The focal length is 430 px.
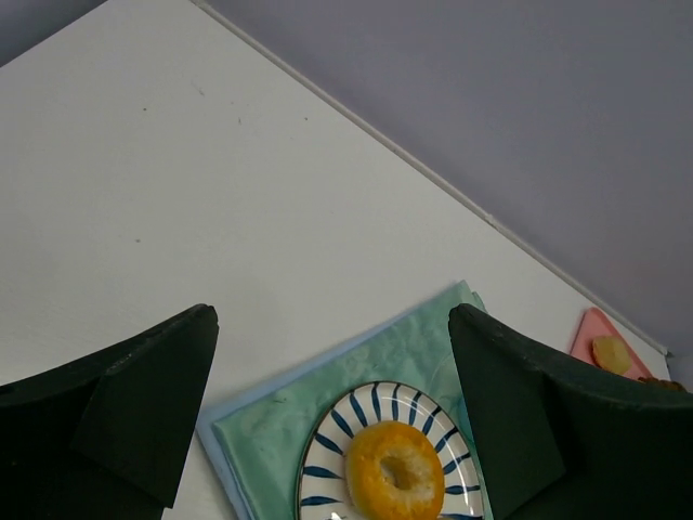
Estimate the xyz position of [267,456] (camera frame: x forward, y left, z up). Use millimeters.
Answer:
(327, 63, -148)

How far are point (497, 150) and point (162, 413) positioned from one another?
0.630 meters

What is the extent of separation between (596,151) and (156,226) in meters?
0.583

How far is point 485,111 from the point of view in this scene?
23.39 inches

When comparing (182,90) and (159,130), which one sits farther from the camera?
(182,90)

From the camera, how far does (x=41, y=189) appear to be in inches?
13.22

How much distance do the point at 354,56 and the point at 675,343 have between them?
856 mm

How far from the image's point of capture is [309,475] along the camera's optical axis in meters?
0.340

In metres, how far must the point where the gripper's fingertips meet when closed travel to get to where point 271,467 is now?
0.230

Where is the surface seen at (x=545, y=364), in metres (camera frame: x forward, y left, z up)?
(0.089, -0.041, -0.021)

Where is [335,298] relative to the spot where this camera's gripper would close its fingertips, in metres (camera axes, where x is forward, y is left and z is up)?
(0.301, 0.009, -0.018)

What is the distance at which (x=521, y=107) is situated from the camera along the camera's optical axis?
22.75 inches

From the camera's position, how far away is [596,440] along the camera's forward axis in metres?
0.064

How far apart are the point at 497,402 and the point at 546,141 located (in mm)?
597

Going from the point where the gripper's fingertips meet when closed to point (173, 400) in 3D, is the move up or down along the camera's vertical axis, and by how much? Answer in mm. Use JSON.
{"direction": "down", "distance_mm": 20}

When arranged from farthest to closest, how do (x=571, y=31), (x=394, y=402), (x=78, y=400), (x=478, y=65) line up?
1. (x=478, y=65)
2. (x=571, y=31)
3. (x=394, y=402)
4. (x=78, y=400)

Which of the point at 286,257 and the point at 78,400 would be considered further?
the point at 286,257

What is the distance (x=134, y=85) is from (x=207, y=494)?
1.289 ft

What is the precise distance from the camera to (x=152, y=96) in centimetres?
43.9

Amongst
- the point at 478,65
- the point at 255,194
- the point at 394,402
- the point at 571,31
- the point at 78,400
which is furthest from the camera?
the point at 478,65

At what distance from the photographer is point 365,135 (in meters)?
0.620

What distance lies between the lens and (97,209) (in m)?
0.353

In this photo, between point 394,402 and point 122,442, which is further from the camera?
point 394,402

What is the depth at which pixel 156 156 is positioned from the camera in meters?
0.408

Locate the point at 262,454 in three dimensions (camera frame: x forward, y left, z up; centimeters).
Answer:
(32.5, 6.7, -14.5)

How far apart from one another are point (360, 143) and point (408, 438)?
403mm

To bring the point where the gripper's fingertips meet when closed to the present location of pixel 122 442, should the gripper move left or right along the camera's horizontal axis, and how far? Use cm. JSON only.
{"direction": "left", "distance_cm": 4.2}
